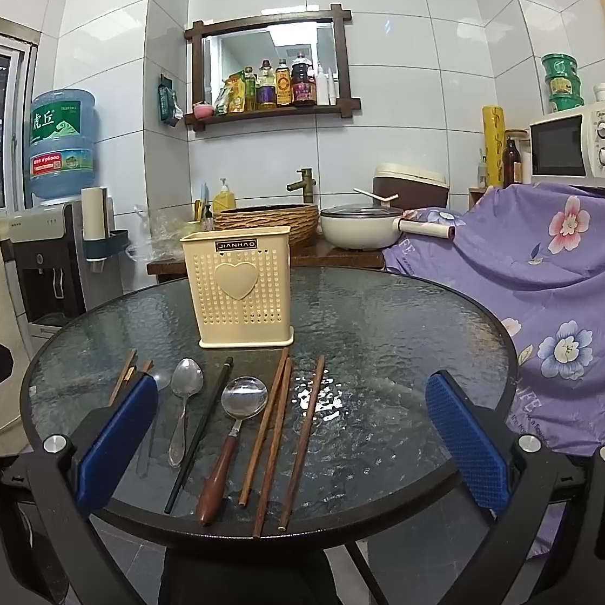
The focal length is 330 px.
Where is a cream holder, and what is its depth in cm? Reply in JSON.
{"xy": [243, 289], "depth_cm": 43.4}
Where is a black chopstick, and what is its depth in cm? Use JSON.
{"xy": [196, 439], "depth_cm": 27.1}
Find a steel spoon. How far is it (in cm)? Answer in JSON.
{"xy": [185, 387], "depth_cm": 34.5}
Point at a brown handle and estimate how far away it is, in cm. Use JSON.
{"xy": [216, 486], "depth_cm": 21.3}
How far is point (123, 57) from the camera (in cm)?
96.3
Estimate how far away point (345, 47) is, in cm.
121.1
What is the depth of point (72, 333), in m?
0.522
